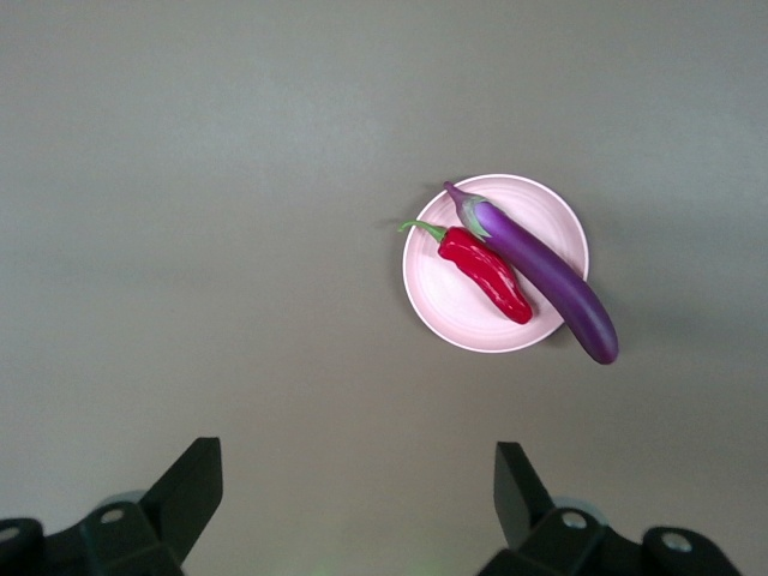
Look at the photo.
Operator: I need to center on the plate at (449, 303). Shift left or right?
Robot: right
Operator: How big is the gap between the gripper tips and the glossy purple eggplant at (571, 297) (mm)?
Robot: 362 millimetres
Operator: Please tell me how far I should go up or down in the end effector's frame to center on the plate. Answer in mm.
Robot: up by 18 millimetres
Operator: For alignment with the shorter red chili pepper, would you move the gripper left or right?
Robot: right
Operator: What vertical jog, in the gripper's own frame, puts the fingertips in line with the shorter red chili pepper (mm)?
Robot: up by 80 millimetres
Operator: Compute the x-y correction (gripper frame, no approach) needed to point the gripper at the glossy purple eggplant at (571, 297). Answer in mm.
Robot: right by 194 millimetres, up by 32 millimetres
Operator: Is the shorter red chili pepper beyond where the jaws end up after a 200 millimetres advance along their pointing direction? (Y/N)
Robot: Y
